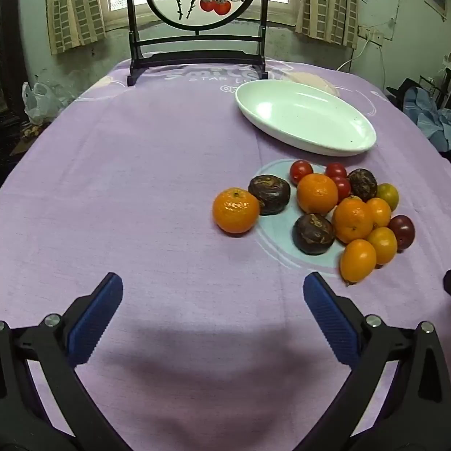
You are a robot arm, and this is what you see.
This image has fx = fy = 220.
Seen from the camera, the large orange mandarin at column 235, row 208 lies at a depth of 0.191 m.
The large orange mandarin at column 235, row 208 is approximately 0.041 m in width.
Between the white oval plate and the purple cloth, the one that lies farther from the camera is the white oval plate.
